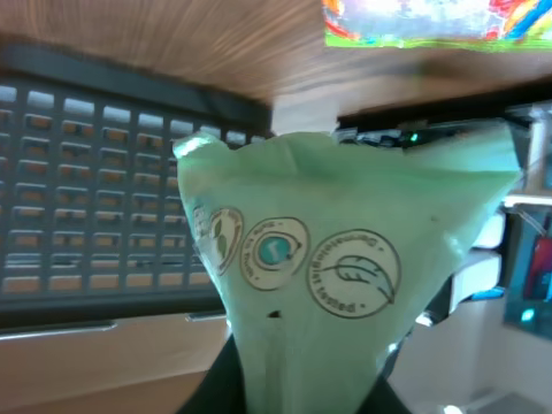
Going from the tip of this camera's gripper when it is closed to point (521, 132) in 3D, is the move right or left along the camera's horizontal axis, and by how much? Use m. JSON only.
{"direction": "right", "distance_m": 0.221}

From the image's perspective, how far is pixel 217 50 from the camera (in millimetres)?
325

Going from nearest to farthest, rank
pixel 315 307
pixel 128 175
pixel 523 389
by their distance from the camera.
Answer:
pixel 315 307 < pixel 128 175 < pixel 523 389

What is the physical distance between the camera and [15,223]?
0.364m

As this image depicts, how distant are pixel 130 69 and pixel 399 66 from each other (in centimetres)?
28.5

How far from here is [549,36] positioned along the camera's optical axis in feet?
0.543

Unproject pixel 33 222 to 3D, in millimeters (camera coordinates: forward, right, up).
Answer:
(370, -231, -15)

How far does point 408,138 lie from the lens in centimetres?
42.2

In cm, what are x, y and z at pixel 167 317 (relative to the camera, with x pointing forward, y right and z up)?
(41.9, -11.9, -12.3)

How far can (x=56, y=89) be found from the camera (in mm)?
383

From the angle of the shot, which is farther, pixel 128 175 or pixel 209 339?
pixel 209 339

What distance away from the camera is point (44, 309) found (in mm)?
364

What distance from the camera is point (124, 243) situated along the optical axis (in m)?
0.406

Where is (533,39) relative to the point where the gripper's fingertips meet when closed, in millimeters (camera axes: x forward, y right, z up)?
(76, 119, 116)

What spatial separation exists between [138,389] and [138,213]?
61.1 cm

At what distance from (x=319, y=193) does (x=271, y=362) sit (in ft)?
0.125

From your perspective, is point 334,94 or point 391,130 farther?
point 391,130

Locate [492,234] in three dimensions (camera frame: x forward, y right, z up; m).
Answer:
(0.541, 0.327, -0.041)

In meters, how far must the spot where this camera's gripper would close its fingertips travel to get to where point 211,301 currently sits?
0.368

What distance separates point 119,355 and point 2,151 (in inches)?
23.50

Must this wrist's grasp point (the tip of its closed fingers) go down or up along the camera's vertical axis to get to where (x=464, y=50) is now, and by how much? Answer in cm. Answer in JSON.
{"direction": "up", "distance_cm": 14.6}

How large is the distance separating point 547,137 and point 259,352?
36.5cm

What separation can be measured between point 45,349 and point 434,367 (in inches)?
108.04

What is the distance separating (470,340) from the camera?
8.432 feet

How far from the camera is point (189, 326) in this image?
89.3 centimetres

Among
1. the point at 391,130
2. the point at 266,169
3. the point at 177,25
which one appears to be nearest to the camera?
the point at 266,169
